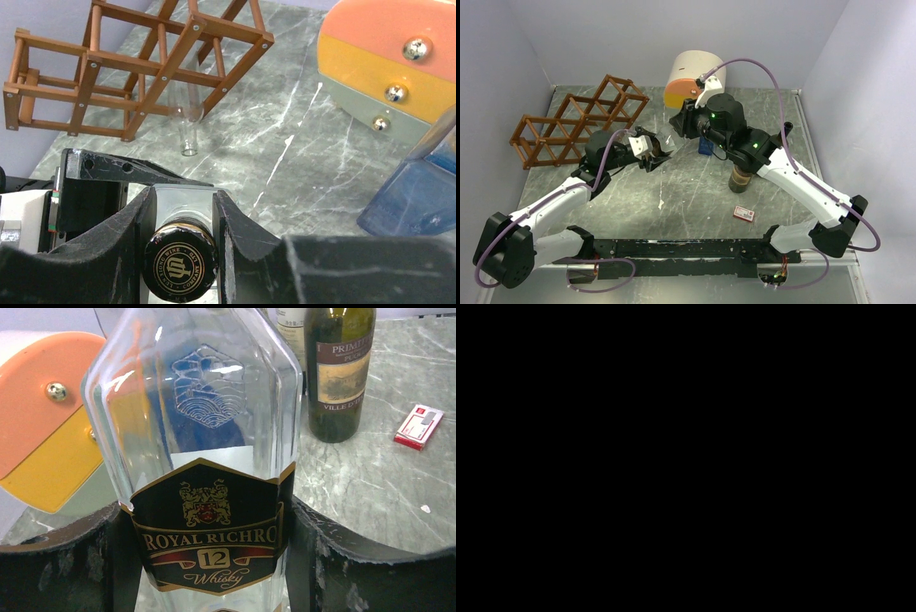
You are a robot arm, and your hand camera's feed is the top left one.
Q1. Check whether the blue translucent box at x=424, y=181 lies right of the TCP.
(a) Yes
(b) No
A1. (a)

Q2. What is the depth gap between the gripper fingertips and the blue translucent box at x=424, y=181, along the approach direction only?
(a) 7.5 centimeters
(b) 3.9 centimeters
(c) 2.1 centimeters
A2. (b)

